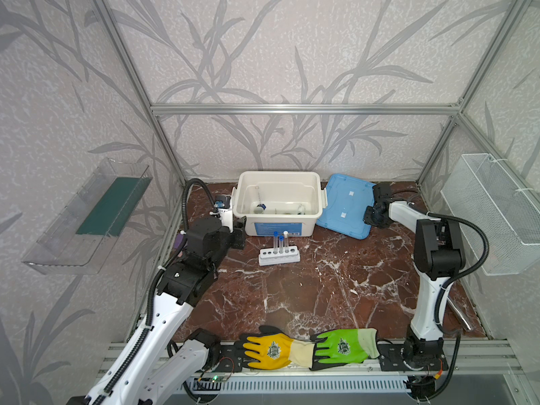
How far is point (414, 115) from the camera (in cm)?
103.0
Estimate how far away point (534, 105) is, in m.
0.70
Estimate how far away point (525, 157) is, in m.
0.73
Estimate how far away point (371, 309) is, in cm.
85.6
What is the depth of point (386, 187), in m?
0.88
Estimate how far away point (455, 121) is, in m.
0.99
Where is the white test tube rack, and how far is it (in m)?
(267, 257), 0.943 m
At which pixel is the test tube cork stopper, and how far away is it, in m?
(285, 232), 0.863 m
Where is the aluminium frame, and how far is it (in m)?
(495, 356), 0.775 m
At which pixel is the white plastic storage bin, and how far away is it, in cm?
(268, 201), 114.8 cm
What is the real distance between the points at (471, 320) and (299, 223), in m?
0.66
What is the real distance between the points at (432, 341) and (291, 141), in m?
0.88
